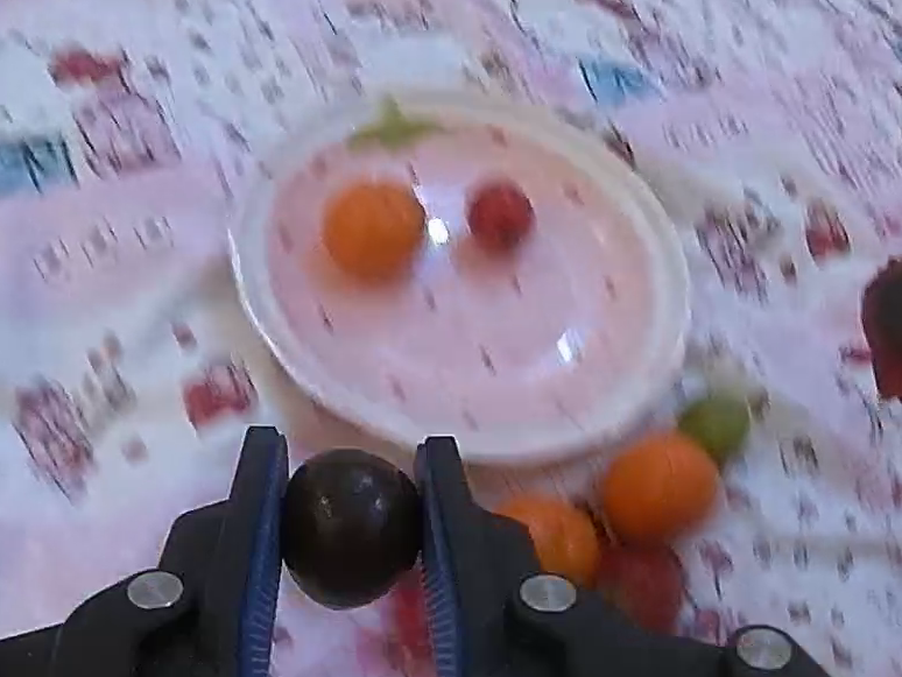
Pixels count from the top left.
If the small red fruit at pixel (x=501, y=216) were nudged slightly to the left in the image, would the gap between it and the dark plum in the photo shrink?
Yes
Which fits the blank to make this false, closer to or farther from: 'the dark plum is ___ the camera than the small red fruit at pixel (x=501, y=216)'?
Farther from
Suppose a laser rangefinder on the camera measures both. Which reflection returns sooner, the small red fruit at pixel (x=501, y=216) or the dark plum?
The dark plum
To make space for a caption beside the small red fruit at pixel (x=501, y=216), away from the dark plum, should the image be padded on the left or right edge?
Right
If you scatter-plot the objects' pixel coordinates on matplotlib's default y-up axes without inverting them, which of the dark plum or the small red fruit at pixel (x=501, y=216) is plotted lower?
The small red fruit
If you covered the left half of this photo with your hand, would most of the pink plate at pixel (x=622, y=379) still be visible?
Yes
